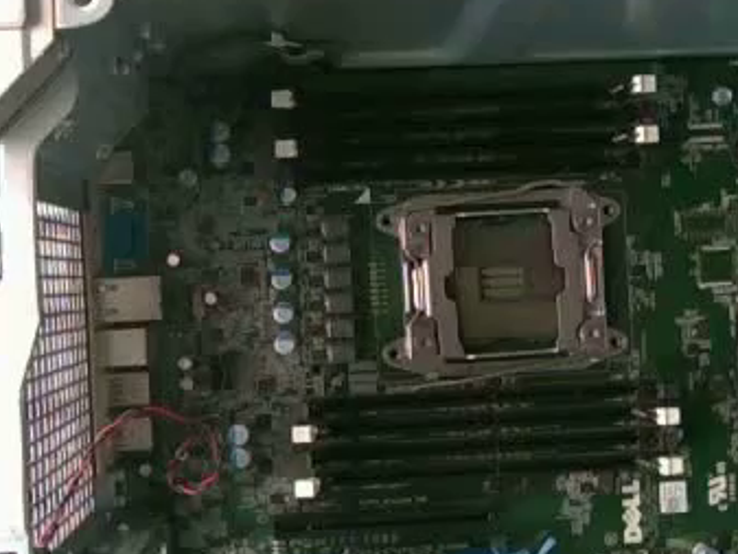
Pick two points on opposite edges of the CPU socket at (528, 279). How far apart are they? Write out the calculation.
Physical span ≈ 8.2 cm
Opposite edges: (405, 285), (601, 276)
Apparent span = √((601 - 405)² + (285 - 276)²) = 196 px
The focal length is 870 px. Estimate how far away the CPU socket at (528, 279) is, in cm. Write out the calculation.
Distance = focal length · physical span / apparent span = 870 · 8.2 / 196 = 36.4 cm
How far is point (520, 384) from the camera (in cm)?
36.1
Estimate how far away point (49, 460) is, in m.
0.275
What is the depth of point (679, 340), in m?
0.365
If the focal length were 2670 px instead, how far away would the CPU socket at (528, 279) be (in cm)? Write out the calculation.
Distance = focal length · physical span / apparent span = 2670 · 8.2 / 196 = 111.7 cm
